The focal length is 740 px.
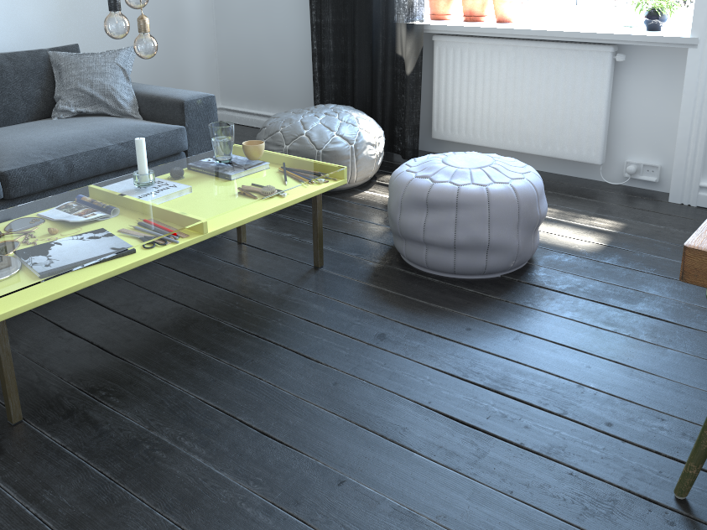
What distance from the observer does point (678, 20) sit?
368cm

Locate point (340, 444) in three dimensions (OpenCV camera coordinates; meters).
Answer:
(-0.03, 0.44, 1.89)

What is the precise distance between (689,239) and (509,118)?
2852 mm

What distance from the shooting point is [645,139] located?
11.9ft

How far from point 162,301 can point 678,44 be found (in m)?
2.48

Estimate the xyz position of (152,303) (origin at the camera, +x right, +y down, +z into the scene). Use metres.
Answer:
(-0.71, 0.13, 2.60)

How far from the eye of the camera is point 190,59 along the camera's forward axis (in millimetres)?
4932

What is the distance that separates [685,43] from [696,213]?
764mm

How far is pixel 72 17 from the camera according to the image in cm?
416

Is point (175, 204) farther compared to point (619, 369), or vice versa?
point (175, 204)

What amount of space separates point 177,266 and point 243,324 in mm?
580

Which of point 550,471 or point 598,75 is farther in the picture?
point 598,75

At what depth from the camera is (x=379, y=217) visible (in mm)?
3380

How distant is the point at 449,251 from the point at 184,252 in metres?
1.09

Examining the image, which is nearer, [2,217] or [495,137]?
[495,137]

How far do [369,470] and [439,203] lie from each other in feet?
3.73

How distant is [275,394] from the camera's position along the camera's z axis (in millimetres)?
2090

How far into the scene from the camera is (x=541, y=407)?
2.03 metres

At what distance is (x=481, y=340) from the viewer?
2.36 metres

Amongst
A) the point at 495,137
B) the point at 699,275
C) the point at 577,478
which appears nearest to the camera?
the point at 699,275

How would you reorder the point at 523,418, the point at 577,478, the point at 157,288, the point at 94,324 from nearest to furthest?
the point at 577,478 → the point at 523,418 → the point at 94,324 → the point at 157,288

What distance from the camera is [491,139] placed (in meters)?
4.04

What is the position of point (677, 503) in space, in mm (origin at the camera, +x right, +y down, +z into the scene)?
(707, 518, 1700)
